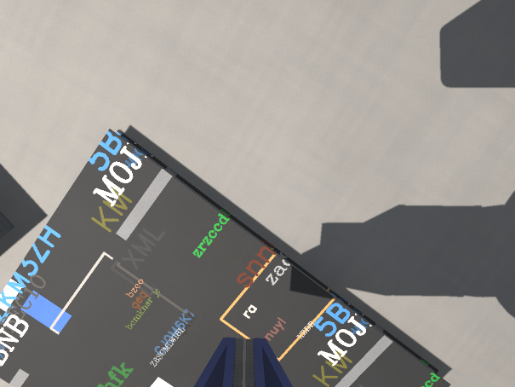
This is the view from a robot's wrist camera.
Gripper fingertips — closer to point 506,64 or point 236,309?
Answer:
point 236,309
Relative to my fingertips, how far to the side is the book at 168,304 in inches? Positive means left.
Answer:
1.4
What left/right and up/down correction puts point 263,281 dead ahead of the jaws in inches? Count left and down as positive.
Answer:
-0.3, 0.0
Report the distance the book at 168,304 lies ahead of the fingertips along the gripper's heading. In inches, please.
Answer:
1.9
Robot self-check: advance 4 in in gripper direction; still short of point 263,281?
Answer:
no
